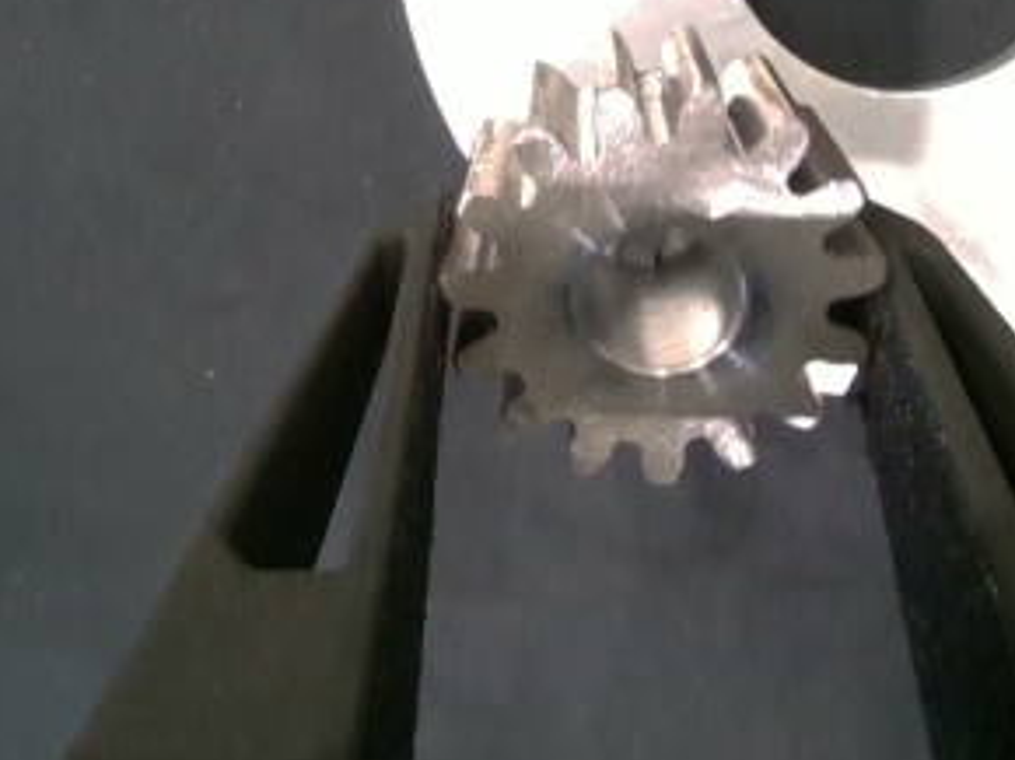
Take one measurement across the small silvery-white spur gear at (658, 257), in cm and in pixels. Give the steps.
Physical span: about 3.7 cm
Edge pixels: (506, 379), (813, 135)
Apparent span = sqrt((813 - 506)^2 + (379 - 135)^2) = 392 px
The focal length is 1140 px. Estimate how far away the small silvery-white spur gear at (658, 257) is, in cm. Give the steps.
Distance from the camera = focal length * physical span / apparent span = 1140 * 3.7 / 392 = 10.8 cm
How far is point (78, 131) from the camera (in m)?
0.170
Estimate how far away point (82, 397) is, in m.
0.180
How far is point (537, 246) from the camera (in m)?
0.106
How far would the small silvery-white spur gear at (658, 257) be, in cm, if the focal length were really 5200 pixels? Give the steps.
Distance from the camera = focal length * physical span / apparent span = 5200 * 3.7 / 392 = 49.1 cm
